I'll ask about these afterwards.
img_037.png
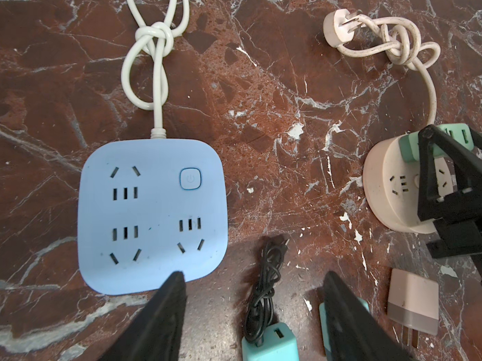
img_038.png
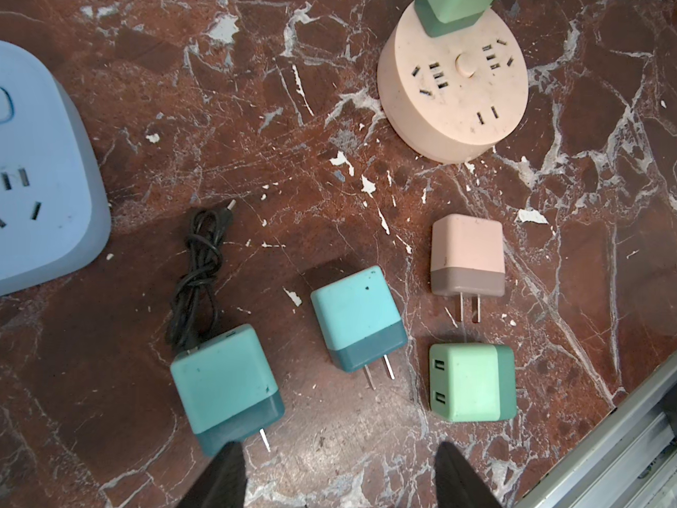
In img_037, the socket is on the left.
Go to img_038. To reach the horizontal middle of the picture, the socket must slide left.
